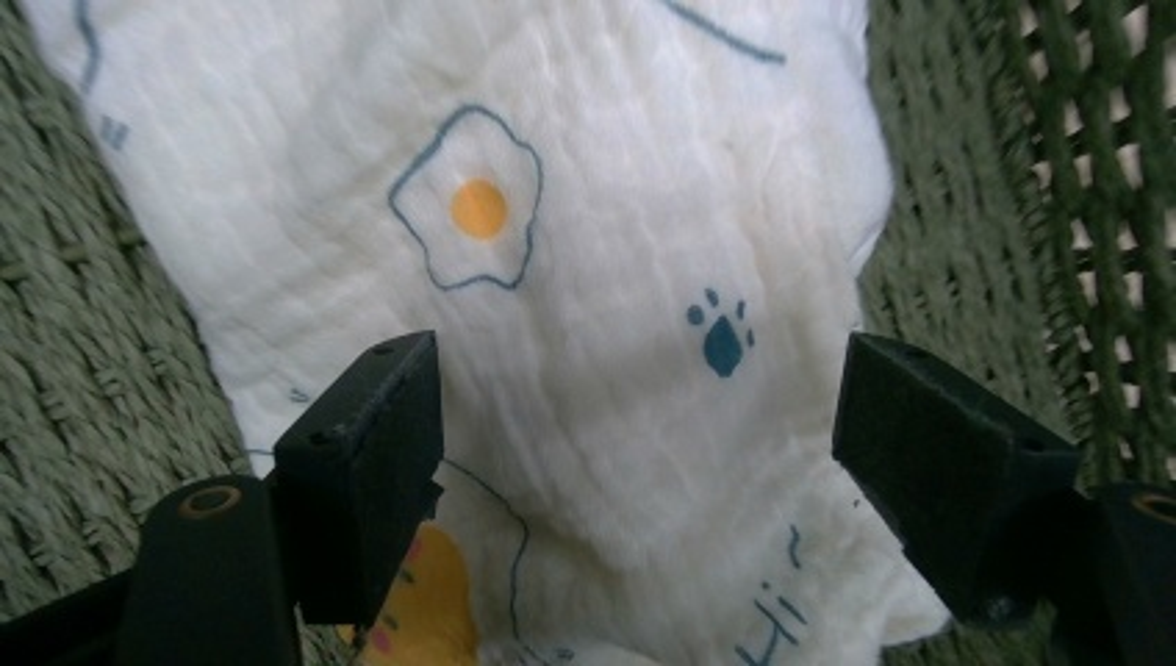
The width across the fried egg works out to 25 mm.
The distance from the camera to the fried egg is 98 mm.
